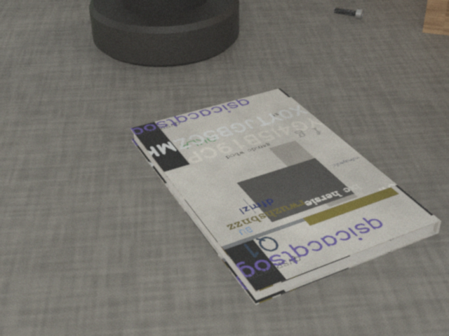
**i need the depth for the spot at pixel (262, 262)
A rough figure will do. Reply in plain English.**
36 cm.

**i need the depth for the spot at pixel (171, 83)
A rough figure will do. Reply in plain English.**
54 cm.

**i need the depth for the book at (279, 192)
A rough figure will do. Reply in plain English.**
41 cm.

**i need the depth for the bolt at (349, 12)
A rough figure will do. Reply in plain English.**
64 cm.

**i need the depth for the spot at pixel (383, 225)
A rough figure will do. Reply in plain English.**
39 cm.

**i need the depth for the spot at pixel (197, 124)
A rough figure will do. Reply in plain English.**
48 cm.

**In this photo, does the spot at pixel (264, 218) lie less than 80 cm from the point the shot was taken from? (Y/N)**
Y

**What is the distance between the camera and the spot at pixel (226, 213)? A rough figure will do. Reply in plain English.**
It's roughly 40 cm from the lens.

